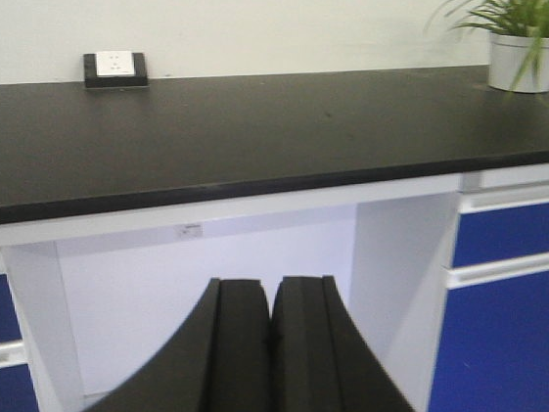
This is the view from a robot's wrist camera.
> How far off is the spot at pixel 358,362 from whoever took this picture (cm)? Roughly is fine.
around 9 cm
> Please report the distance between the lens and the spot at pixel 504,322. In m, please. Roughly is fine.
around 0.96 m
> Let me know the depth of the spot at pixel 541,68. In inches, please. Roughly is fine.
around 44 in
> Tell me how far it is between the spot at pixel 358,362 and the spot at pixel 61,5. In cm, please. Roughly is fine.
around 127 cm
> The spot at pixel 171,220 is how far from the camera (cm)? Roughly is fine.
around 66 cm
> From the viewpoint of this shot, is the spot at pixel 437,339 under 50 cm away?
nope
